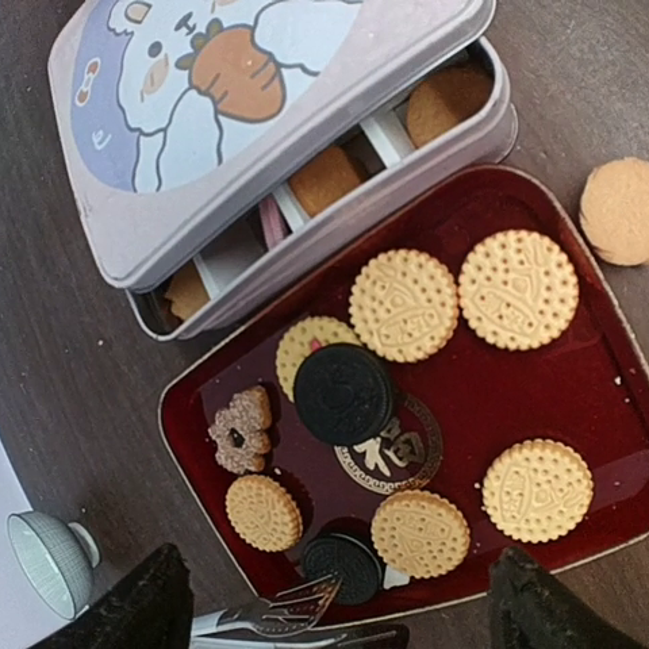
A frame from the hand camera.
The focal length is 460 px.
If a scanner bar swept this photo starting at its right side, which would it pass over sooner, the round black sandwich cookie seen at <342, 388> or the lid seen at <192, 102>? Answer: the round black sandwich cookie
To keep the lid in view, which half of the photo should you cover, the right or left? Answer: right
If this photo were mirrored left to right, would the part of the red tray seen at <583, 391> end up on the right half? Answer: no
